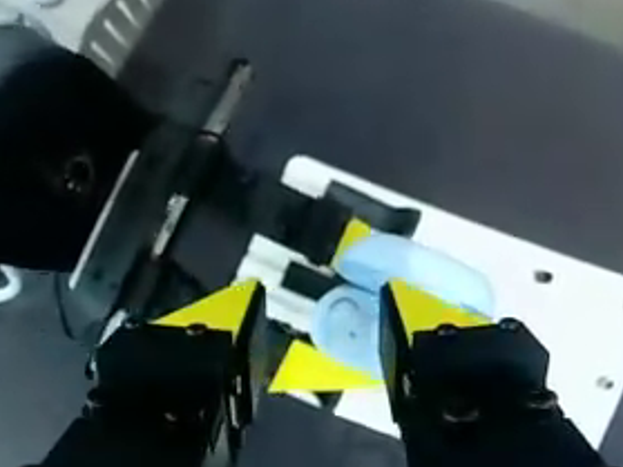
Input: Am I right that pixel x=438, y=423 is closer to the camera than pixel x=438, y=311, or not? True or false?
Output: true
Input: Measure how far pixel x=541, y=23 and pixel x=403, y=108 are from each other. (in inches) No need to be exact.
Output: Best guess: 6 in.
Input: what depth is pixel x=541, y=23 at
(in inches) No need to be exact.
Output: Maybe 13 in.
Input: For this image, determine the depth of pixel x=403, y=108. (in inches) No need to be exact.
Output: Somewhere near 13 in.
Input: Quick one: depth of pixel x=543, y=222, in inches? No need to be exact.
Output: I'd say 12 in.
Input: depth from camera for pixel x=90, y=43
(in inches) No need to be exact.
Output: Somewhere near 12 in.
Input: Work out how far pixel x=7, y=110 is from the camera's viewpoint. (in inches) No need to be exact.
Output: Close to 4 in.
